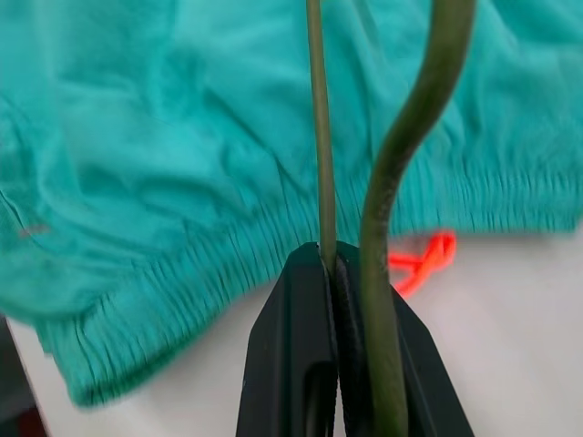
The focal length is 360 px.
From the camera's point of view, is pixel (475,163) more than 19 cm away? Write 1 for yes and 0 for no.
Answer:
0
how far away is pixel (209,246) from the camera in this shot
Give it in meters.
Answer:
0.109 m.
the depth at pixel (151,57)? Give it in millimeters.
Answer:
124 mm.
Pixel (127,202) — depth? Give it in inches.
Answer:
4.3 in.
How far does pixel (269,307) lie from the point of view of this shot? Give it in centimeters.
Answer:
7.0 cm.
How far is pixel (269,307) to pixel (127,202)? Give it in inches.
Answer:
2.5 in.
